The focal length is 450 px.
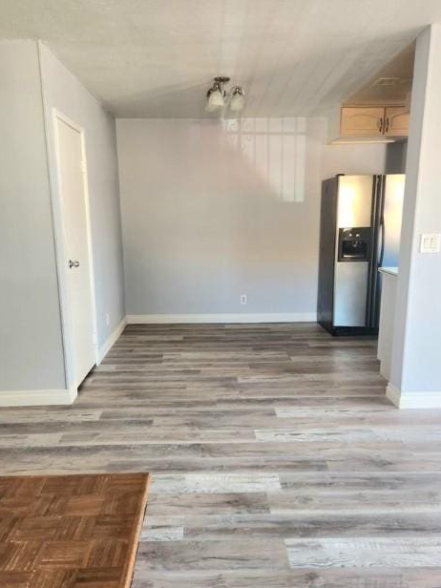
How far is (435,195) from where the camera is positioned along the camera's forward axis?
293 centimetres

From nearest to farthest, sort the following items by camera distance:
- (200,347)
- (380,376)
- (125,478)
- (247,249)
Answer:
(125,478) → (380,376) → (200,347) → (247,249)

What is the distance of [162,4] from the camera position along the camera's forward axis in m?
2.38

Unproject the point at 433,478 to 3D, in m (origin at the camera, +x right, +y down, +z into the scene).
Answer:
(1.12, 0.97, 2.31)

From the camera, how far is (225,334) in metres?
5.15

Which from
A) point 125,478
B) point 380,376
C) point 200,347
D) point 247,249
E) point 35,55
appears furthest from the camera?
point 247,249

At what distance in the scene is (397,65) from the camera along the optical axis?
3468mm

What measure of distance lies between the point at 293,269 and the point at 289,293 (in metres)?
0.30

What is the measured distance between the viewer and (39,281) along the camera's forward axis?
313 cm

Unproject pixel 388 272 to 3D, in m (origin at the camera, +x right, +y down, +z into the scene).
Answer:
(1.37, -0.17, 3.67)

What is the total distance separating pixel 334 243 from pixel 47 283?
3046 mm

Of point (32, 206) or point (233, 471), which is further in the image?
point (32, 206)

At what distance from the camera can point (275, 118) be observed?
17.5 feet

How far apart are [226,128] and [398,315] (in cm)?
322

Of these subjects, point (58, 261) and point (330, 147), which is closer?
point (58, 261)

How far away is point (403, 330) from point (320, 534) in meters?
1.68

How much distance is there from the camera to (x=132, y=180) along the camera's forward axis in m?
5.41

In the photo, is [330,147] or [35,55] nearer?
[35,55]

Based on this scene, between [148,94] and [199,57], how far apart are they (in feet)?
3.62

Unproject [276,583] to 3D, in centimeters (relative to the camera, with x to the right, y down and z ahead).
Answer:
(21, 110, 164)

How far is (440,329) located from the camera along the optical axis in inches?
122

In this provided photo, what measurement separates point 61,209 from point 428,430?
9.36 ft

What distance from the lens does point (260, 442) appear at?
8.84 feet
